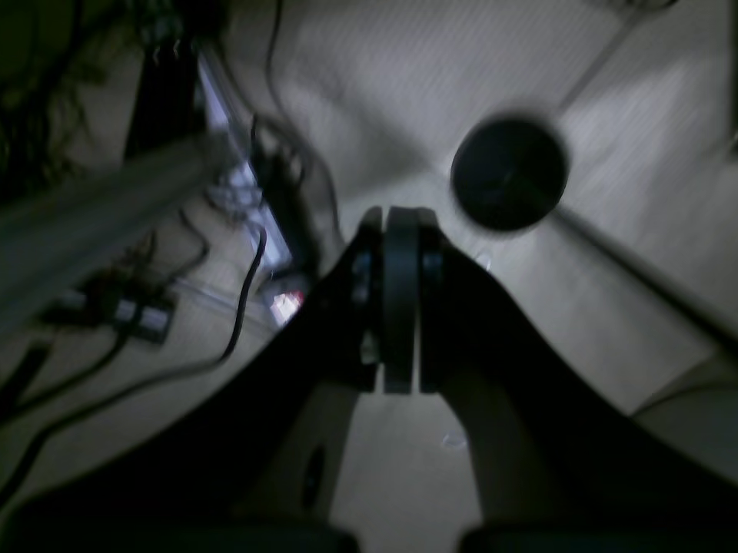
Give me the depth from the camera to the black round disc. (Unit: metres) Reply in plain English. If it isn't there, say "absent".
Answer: Approximately 0.749 m.
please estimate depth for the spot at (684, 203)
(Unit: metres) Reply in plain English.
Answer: About 0.803 m from the camera.
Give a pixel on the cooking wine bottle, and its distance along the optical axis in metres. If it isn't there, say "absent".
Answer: absent
